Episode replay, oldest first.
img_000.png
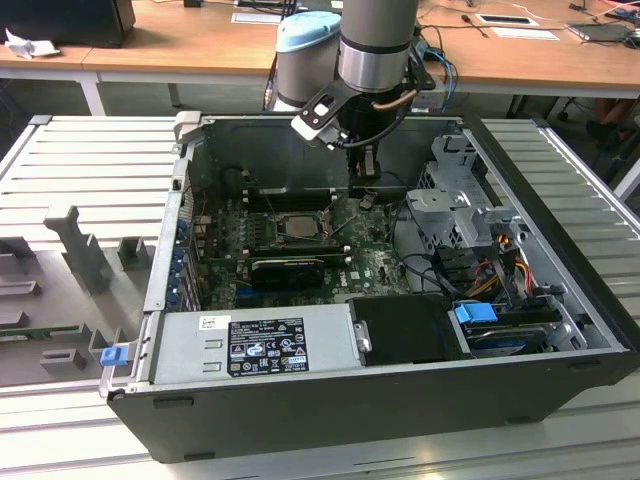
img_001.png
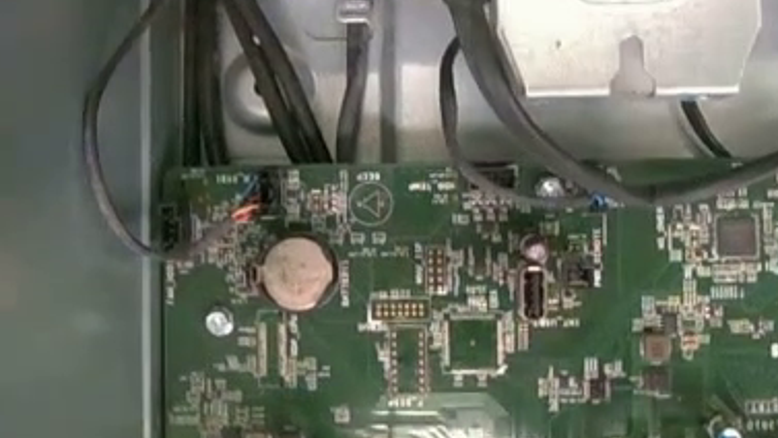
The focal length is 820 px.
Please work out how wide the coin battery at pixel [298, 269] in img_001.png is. 0.02 m
